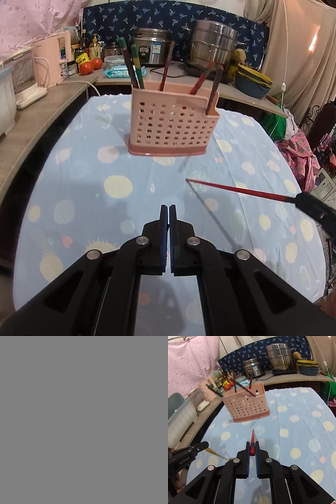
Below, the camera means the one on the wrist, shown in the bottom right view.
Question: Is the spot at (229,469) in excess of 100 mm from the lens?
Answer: Nope

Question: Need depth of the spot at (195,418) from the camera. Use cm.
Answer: 55.0 cm

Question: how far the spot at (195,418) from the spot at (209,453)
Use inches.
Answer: 15.2 in

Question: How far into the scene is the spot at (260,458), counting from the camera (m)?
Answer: 0.078 m

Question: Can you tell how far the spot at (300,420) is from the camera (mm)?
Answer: 286 mm

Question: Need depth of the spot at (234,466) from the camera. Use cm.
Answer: 6.6 cm

